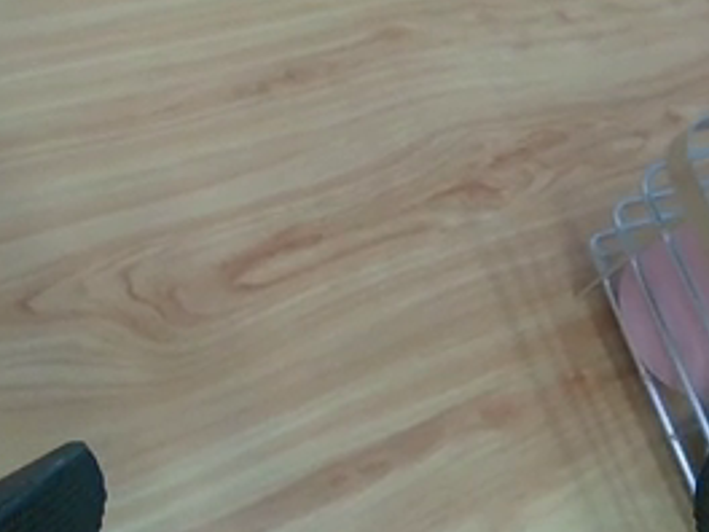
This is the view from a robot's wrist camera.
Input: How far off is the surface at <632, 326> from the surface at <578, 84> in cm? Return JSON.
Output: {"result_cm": 15.9}
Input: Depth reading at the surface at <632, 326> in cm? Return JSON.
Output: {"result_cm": 46.6}
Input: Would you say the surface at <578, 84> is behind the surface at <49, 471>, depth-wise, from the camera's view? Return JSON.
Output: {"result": true}
